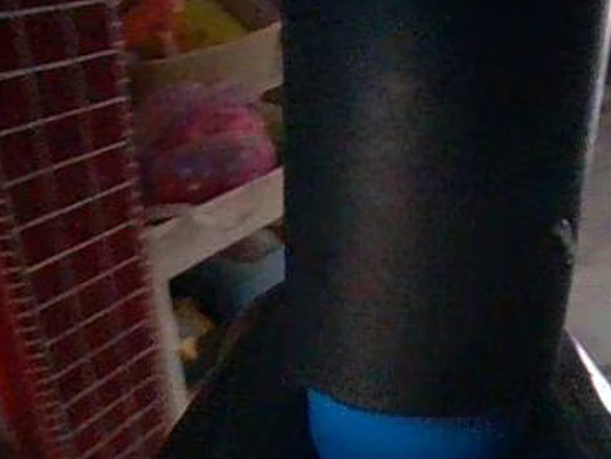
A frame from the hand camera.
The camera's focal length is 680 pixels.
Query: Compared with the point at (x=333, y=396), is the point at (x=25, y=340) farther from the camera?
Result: yep
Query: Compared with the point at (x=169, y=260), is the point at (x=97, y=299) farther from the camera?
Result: nope
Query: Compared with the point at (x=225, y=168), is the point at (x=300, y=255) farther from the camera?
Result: nope
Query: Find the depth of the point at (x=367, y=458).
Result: about 2.3 inches
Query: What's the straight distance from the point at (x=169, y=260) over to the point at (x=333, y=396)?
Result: about 34.5 inches
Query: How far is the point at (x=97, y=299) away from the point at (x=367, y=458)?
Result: about 30.1 inches
